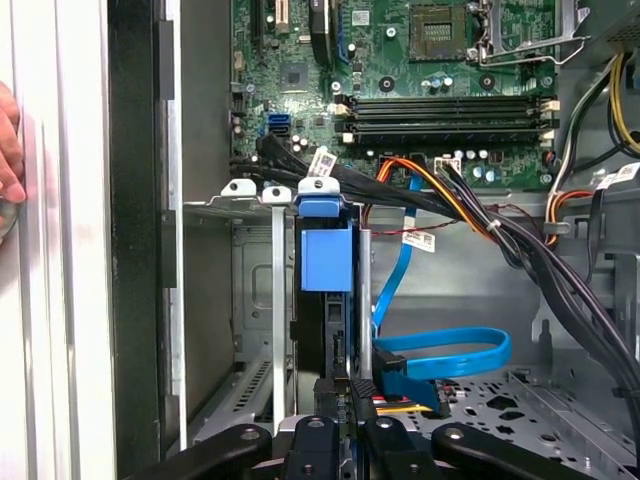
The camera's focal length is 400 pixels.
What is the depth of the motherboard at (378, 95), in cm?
30.1
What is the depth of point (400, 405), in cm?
17.0
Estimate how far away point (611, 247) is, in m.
0.235
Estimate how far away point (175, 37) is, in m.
0.160
